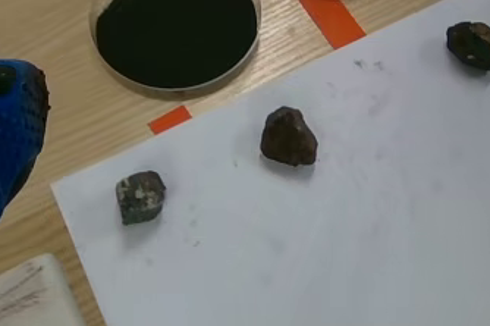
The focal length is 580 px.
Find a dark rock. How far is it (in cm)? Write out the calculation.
Position in the image: (288, 141)
Edge pixels: (265, 129), (317, 144)
Apparent size = sqrt((317 - 265)**2 + (144 - 129)**2) = 54 px
Physical size ~ 2.5 cm
Distance = focal length * physical size / apparent size = 580 * 2.5 / 54 = 26.9 cm
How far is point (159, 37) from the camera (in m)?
0.301
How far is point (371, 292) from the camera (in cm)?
24.8
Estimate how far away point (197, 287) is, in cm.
24.8
